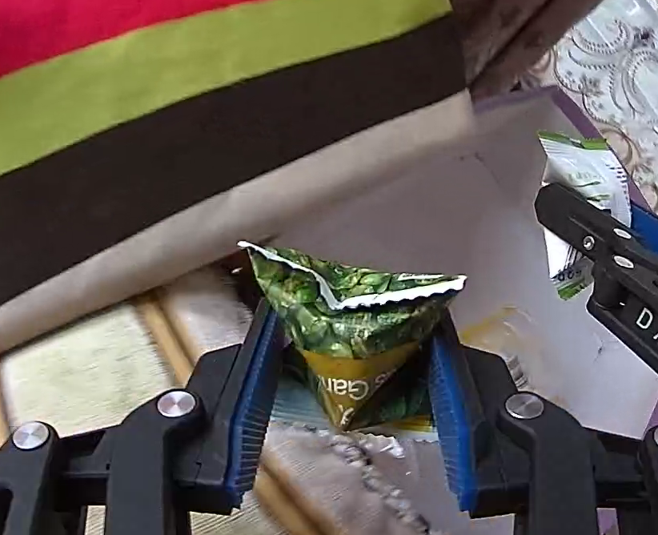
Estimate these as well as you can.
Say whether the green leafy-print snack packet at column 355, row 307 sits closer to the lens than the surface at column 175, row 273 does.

yes

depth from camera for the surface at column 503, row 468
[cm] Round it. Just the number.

7

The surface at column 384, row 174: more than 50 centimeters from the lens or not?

no

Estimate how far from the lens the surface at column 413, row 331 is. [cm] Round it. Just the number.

10

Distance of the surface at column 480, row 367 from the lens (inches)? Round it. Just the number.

4

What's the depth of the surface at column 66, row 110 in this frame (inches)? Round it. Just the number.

7

